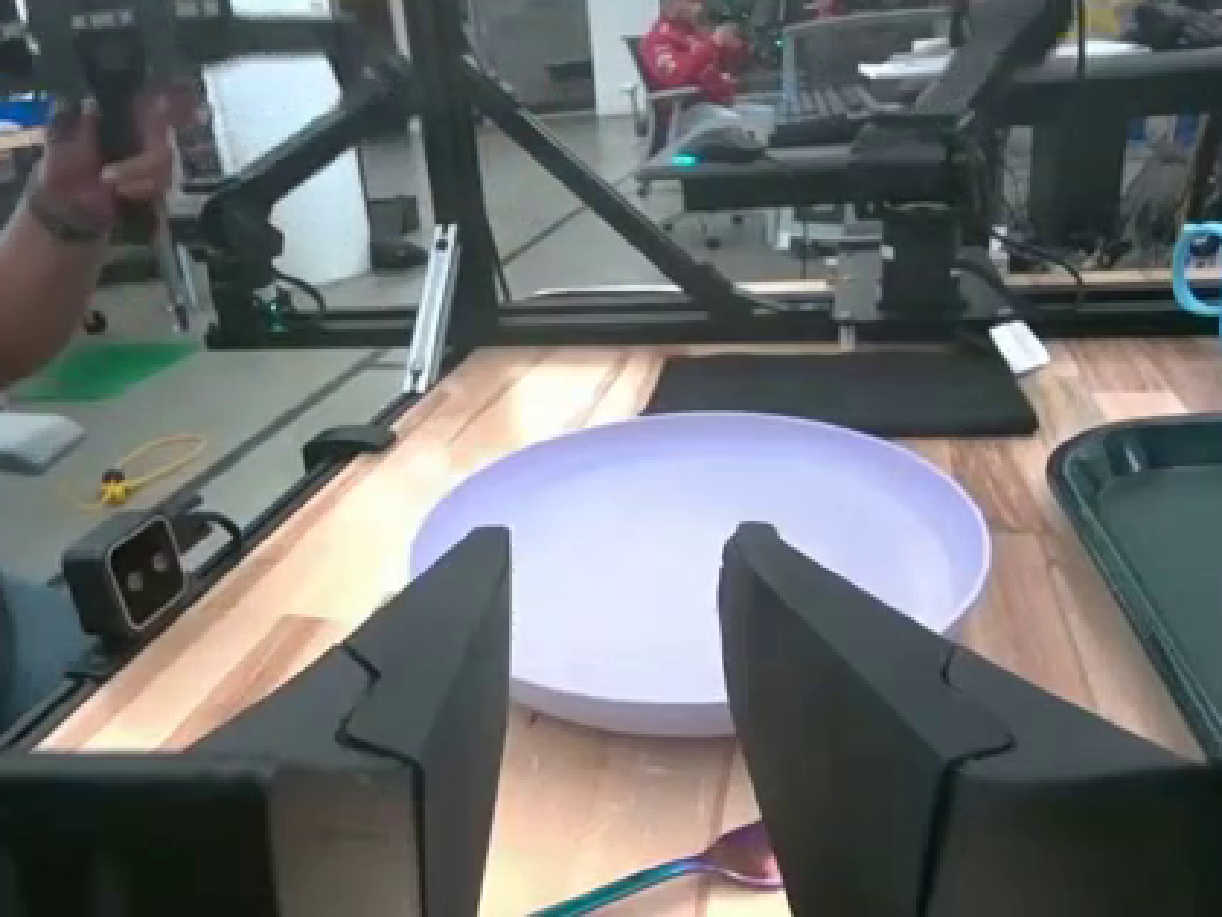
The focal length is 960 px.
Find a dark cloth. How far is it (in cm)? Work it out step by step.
Pixel: (891, 394)
Opposite edges: (653, 393), (1022, 393)
Span in the image = 1022 − 653 = 369 px
Actual span ≈ 22.9 cm
Distance from the camera = focal length × actual span / span in the image = 960 × 22.9 / 369 = 59.6 cm
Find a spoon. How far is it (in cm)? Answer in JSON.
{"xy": [737, 860], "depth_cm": 29.0}
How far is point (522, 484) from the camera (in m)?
0.51
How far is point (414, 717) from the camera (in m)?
0.06
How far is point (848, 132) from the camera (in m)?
0.71
